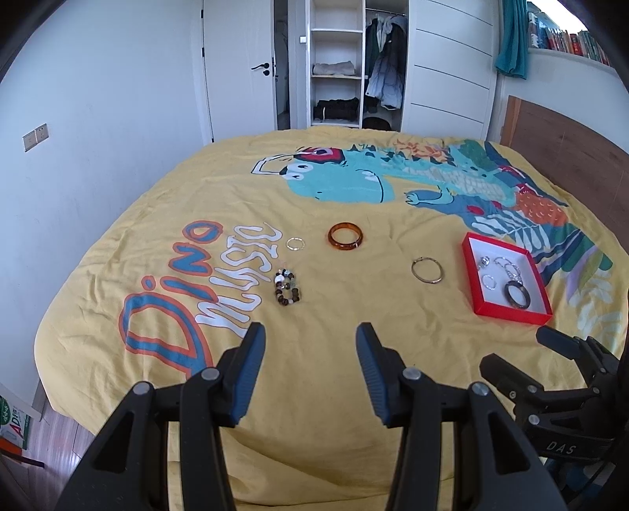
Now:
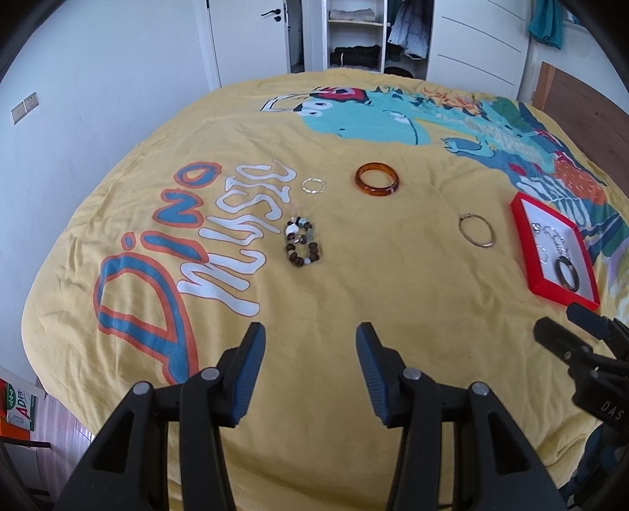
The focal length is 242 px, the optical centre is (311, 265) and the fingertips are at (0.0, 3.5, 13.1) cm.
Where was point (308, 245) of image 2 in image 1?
[291, 290]
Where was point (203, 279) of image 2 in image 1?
[215, 313]
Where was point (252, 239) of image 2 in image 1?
[251, 286]
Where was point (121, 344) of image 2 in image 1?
[151, 360]
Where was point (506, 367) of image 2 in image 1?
[449, 372]
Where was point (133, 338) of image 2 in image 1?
[161, 356]
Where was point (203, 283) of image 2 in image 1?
[216, 316]
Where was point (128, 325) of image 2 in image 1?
[156, 346]
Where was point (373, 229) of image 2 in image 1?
[340, 276]
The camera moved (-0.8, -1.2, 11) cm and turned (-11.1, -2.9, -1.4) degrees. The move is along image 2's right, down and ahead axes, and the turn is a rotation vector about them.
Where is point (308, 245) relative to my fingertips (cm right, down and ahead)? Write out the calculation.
In image 1: (291, 290)
Lens distortion: small
Without the rotation = (291, 290) rotated by (11.1, 2.9, 1.4) degrees = (303, 243)
Disparity in x = 303 - 308 = -5 px, too small to triangulate
Estimated depth: about 29.5 cm
Right of the camera = (x - centre x) * depth / focal length = (308 - 311) * 29.5 / 242 = -0.4 cm
Down from the camera = (y - centre y) * depth / focal length = (245 - 265) * 29.5 / 242 = -2.4 cm
From the fingertips = (right, down, depth) - fingertips = (-0.4, -2.4, 29.5) - (0.0, 3.5, 13.1) = (-0.4, -5.9, 16.4) cm
Is that point where the fingertips would close? no
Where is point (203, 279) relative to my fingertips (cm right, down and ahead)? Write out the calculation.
In image 1: (215, 313)
Lens distortion: small
Without the rotation = (215, 313) rotated by (11.1, 2.9, 1.4) degrees = (230, 263)
Disparity in x = 230 - 203 = 27 px
Pixels from centre = 230 - 311 = -81 px
Depth = (focal length * move right - pixels from centre * move ahead) / disparity = (242 * (-0.8) - (-81) * 11) / 27 = (-193.6 - (-891)) / 27 = 697.4 / 27 = 25.8 cm
Right of the camera: about -12.4 cm
Down from the camera: about 1.6 cm
From the fingertips = (right, down, depth) - fingertips = (-12.4, 1.6, 25.8) - (0.0, 3.5, 13.1) = (-12.4, -1.9, 12.7) cm
Is that point where the fingertips would close? no
